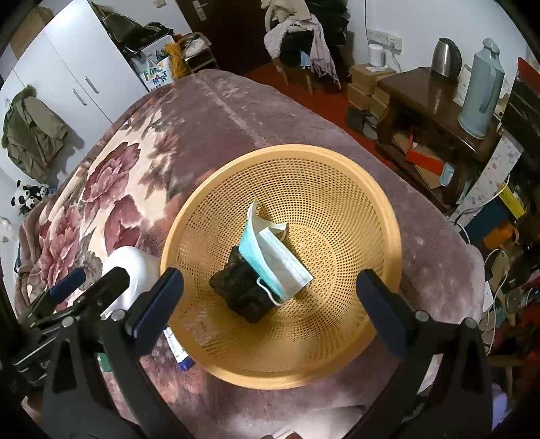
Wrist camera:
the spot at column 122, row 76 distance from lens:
101.8 centimetres.
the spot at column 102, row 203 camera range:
58.6 centimetres.
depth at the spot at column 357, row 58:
109.7 centimetres.
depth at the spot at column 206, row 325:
22.7 centimetres.
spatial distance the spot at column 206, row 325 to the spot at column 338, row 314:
16.2 centimetres.
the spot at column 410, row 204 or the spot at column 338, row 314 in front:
The spot at column 338, row 314.
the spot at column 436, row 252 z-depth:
22.7 centimetres.
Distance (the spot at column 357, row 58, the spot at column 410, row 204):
145.7 centimetres.
